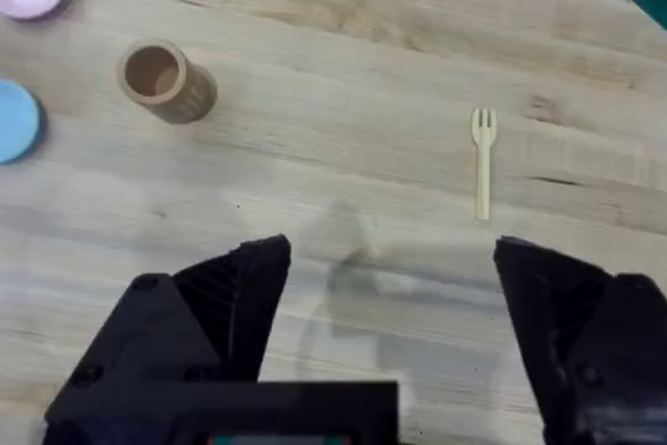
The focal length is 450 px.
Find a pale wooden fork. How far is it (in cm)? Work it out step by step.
Location: (486, 118)
Opposite edges: (484, 109), (484, 219)
Apparent size = 219 - 109 = 110 px
True size ≈ 11.1 cm
Depth = focal length × true size / apparent size = 450 × 11.1 / 110 = 45.4 cm
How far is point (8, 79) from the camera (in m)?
0.426
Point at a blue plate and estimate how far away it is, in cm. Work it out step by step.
Location: (12, 103)
Opposite edges: (15, 83), (15, 158)
Apparent size = 158 - 83 = 75 px
True size ≈ 7.0 cm
Depth = focal length × true size / apparent size = 450 × 7.0 / 75 = 42.0 cm
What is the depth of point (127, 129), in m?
0.430
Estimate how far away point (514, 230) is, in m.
0.449
